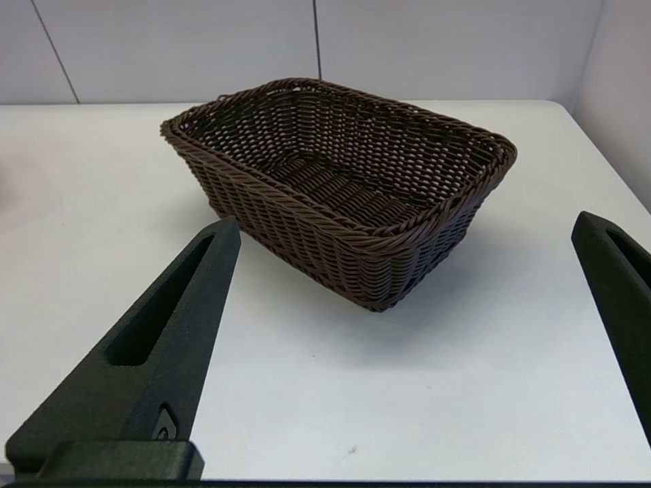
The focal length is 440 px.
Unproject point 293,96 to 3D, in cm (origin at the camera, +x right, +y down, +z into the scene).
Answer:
(-3.7, -17.5, 52.4)

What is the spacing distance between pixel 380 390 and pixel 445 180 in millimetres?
219

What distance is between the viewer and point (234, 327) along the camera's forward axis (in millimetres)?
359

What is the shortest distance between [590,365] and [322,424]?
193 millimetres

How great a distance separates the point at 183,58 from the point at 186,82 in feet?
0.124

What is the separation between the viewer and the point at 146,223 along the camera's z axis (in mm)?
486

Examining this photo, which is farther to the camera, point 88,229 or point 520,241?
point 88,229

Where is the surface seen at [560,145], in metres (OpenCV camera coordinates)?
(0.307, -0.129, 0.545)

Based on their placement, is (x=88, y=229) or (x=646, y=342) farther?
(x=88, y=229)

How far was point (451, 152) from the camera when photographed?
0.406m

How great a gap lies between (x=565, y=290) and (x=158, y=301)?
1.156 feet

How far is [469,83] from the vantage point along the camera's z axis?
0.663 meters

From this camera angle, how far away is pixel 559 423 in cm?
26.7

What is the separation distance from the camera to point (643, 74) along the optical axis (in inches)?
18.89

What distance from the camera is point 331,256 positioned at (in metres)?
0.336

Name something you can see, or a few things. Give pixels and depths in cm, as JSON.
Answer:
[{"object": "dark brown basket", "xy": [344, 183], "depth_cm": 50.1}]

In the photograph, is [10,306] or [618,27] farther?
[618,27]

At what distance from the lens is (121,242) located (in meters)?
0.462
